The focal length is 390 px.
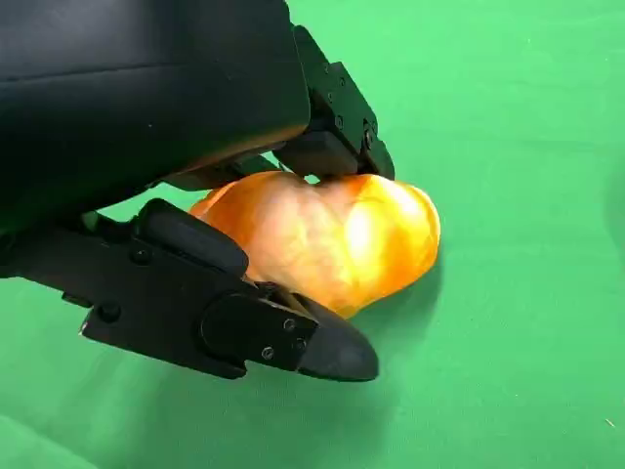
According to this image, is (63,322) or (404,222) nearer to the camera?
(404,222)

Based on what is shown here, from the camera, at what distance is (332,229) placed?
129mm

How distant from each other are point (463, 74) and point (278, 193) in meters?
0.22

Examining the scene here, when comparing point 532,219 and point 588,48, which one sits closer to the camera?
point 532,219

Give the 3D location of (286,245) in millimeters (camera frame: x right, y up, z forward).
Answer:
(-10, -3, 122)

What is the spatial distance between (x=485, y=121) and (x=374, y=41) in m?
0.15

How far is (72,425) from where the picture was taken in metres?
0.17

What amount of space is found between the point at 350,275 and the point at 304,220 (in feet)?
0.08

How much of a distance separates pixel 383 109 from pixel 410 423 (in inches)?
7.79

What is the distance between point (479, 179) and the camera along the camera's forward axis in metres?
0.20

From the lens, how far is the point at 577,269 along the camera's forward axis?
0.531 ft

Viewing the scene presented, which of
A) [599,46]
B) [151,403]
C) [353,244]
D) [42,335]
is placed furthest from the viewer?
[599,46]

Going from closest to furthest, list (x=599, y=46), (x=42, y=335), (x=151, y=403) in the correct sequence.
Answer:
(x=151, y=403), (x=42, y=335), (x=599, y=46)

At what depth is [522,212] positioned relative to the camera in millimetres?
186

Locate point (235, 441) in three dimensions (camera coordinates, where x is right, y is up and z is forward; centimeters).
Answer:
(-3.2, -8.1, 15.0)

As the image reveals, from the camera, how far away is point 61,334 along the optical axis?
7.65 inches

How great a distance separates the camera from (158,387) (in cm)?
16.9

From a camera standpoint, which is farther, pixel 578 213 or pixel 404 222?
pixel 578 213

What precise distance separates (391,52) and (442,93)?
0.08 m

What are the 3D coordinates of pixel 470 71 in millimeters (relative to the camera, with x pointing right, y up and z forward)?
(111, 120, 278)

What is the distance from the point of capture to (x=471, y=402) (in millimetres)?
137

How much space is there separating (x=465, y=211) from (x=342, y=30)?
0.833 feet

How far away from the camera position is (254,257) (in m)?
0.12
